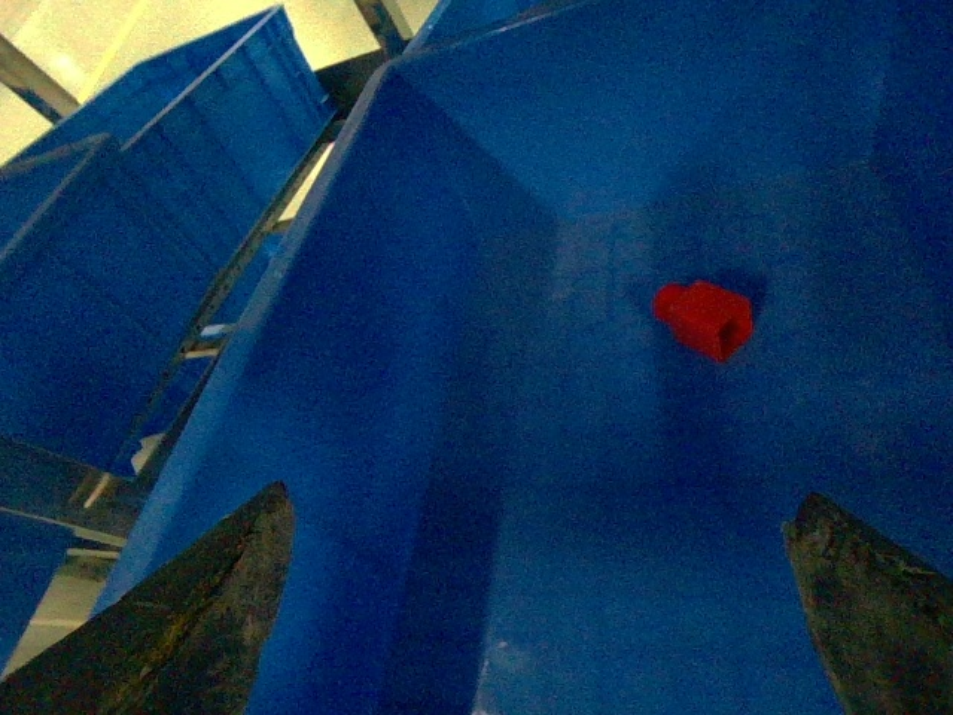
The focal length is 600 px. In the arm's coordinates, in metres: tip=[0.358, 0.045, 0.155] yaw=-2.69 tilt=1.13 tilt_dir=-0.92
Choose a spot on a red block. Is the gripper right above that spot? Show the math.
Red block: at (705, 321)
Going straight down, the gripper lands at: (691, 656)
Gap right in the image ≈ 0.039 m
Gap up in the image ≈ 0.186 m
Image right, in the arm's axes = (cos(yaw), sin(yaw)) = (cos(-2.69), sin(-2.69)) = (-0.900, -0.436)
Image up, in the arm's axes = (-sin(yaw), cos(yaw)) = (0.436, -0.900)
Move = gap right × image right + gap up × image up = 0.039 × (-0.900, -0.436) + 0.186 × (0.436, -0.900) = (0.046, -0.184) m
New position = tip + move = (0.358, 0.045) + (0.046, -0.184) = (0.404, -0.139) m
Length of the move = √(0.046² + (-0.184)²) = 0.190 m
Lined up (within 0.02 m)? 0.190 ≥ 0.02, so no
